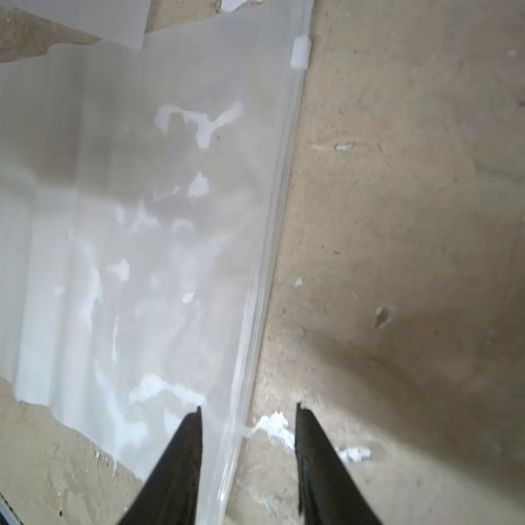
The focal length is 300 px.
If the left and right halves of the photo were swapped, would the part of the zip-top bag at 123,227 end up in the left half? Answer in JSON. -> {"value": "no"}
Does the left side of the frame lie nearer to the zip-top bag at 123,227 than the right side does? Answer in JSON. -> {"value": "yes"}
